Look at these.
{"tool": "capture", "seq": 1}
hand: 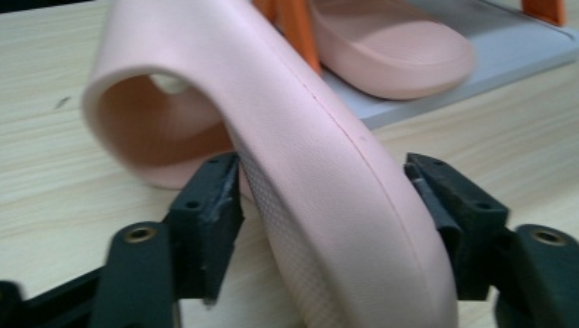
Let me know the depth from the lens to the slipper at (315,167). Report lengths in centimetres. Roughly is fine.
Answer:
7 cm
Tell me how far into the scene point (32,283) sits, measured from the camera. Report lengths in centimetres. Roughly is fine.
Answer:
15 cm
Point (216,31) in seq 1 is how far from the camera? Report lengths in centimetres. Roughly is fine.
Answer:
8 cm
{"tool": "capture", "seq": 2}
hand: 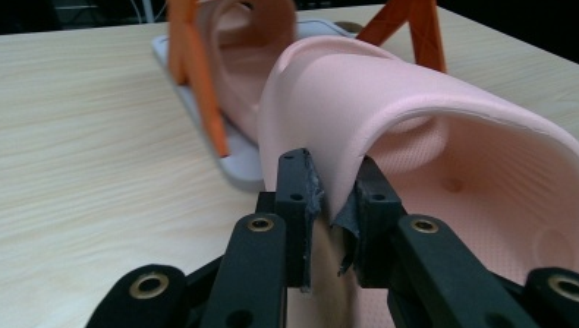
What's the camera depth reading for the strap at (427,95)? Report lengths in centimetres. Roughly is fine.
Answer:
9 cm
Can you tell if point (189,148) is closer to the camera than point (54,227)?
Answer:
No
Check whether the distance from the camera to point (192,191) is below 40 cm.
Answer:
Yes
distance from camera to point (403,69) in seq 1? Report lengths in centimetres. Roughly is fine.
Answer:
19 cm
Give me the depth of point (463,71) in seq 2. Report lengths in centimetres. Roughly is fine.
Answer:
39 cm
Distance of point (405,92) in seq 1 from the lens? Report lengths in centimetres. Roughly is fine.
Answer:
20 cm
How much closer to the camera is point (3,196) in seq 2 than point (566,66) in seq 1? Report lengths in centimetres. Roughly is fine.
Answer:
5 cm
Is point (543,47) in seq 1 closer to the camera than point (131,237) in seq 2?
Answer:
No
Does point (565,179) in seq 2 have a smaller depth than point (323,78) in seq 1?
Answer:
Yes
